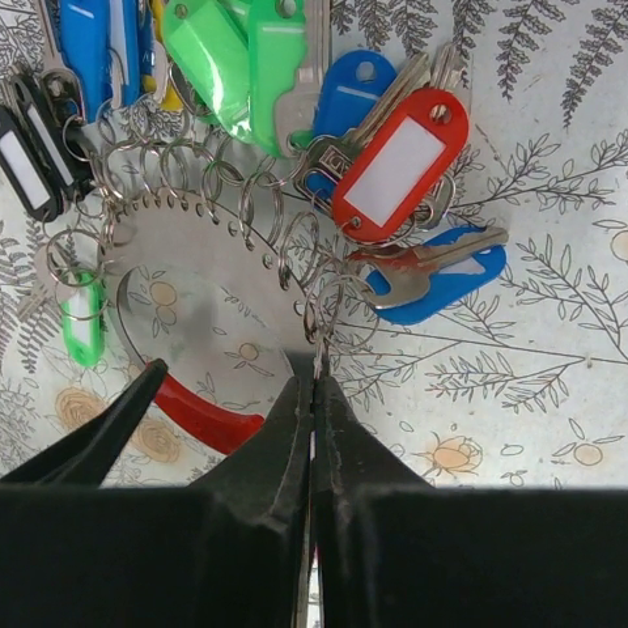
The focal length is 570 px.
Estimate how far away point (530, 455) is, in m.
0.207
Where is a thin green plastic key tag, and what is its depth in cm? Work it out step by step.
Position in the image: (203, 35)
Edges: (192, 84), (246, 45)
Size in the image = √((246 − 192)² + (84 − 45)²) = 67 px
True size ≈ 2.1 cm
Distance from the camera = focal length × true size ÷ size in the image = 570 × 2.1 ÷ 67 = 17.9 cm
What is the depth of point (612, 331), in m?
0.177
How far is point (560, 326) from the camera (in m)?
0.182
